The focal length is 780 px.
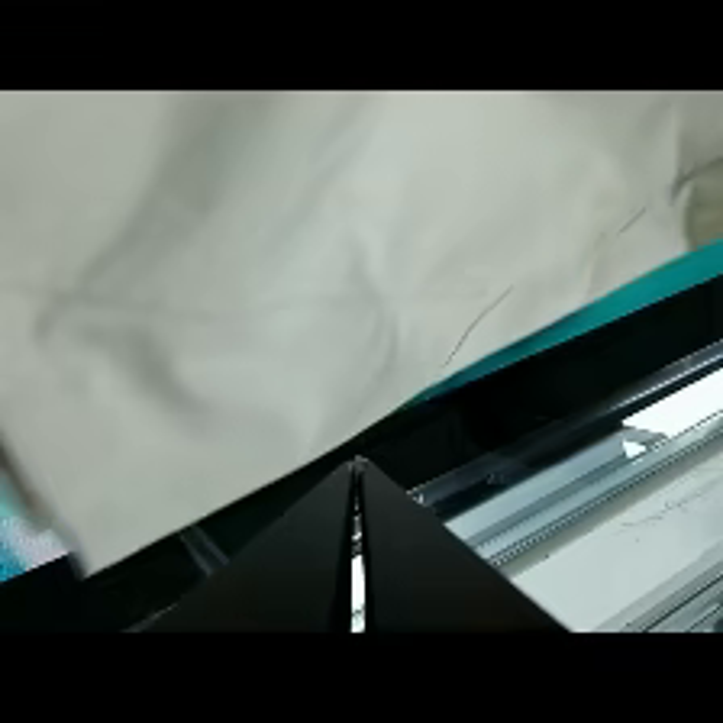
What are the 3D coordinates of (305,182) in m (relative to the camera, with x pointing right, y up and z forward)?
(-0.014, 0.082, 0.330)

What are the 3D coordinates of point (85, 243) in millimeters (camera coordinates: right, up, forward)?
(-95, 49, 292)

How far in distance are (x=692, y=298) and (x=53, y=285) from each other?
0.372 metres

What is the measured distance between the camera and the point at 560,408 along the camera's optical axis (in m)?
0.441

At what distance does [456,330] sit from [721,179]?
20.2cm

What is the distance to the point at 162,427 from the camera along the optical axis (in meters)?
0.315

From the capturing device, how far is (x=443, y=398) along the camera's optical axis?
1.294 feet

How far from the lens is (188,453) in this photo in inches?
12.63

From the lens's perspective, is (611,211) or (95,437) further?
(611,211)

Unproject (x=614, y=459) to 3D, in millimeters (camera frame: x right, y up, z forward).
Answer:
(166, -51, 463)

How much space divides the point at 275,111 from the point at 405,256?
8.7cm

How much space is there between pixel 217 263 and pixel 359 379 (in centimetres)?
8.5

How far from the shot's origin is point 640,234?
16.84 inches

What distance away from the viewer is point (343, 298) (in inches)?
13.60

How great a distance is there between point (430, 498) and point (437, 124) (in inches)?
7.30

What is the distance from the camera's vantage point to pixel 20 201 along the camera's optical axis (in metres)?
0.279

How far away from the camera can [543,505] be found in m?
0.442

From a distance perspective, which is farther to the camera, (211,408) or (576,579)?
(576,579)

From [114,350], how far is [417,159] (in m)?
0.161

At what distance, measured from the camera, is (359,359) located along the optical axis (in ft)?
1.159

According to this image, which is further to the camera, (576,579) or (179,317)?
(576,579)
